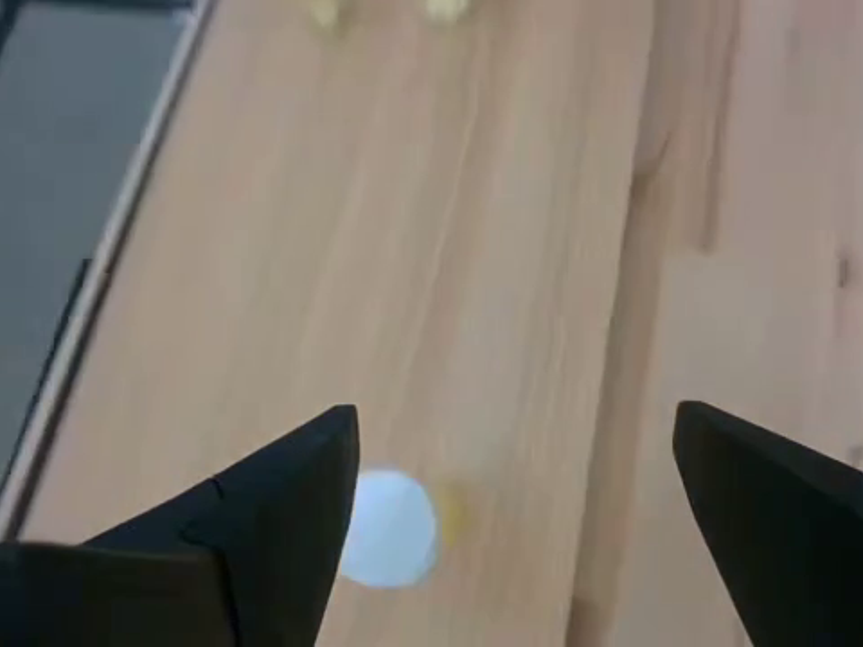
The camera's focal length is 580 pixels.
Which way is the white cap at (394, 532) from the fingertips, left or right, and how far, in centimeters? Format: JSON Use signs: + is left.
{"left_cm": 2.5}
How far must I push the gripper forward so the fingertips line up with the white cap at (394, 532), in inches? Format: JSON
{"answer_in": 0.5}
